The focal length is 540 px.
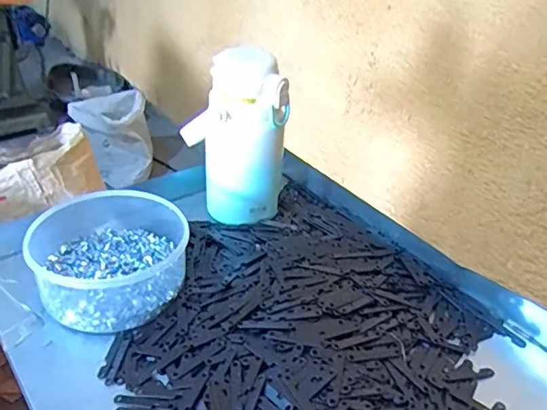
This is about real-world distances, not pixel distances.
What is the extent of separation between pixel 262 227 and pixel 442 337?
235mm

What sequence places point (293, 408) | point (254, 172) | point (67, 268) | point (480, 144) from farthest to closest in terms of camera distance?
1. point (480, 144)
2. point (254, 172)
3. point (67, 268)
4. point (293, 408)

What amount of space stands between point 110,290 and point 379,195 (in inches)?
50.31

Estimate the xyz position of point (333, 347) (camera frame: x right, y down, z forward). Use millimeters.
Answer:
(52, 123, 468)

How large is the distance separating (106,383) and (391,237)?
0.342m

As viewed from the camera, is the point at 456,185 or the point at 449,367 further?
the point at 456,185

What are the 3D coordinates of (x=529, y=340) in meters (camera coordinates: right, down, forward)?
(0.241, 0.127, 0.511)

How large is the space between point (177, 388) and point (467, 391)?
0.802 feet

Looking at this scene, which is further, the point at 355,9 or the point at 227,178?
the point at 355,9

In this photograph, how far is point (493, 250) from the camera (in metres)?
1.406

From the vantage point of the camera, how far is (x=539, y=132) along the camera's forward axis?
1218mm

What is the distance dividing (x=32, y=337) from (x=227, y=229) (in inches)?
9.32

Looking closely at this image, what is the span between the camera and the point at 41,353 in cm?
48.2

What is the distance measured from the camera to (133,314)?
0.504 meters

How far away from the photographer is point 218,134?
0.598 m

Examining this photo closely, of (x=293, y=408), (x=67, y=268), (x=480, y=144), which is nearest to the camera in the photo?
(x=293, y=408)

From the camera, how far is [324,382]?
439mm

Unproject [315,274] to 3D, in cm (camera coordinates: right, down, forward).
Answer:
(4.3, 7.1, 55.3)

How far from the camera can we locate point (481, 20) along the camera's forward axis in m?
1.269

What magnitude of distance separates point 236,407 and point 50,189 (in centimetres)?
91.8

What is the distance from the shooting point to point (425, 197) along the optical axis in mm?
1560

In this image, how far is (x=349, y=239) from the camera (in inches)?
24.06

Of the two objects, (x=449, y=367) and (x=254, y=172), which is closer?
(x=449, y=367)
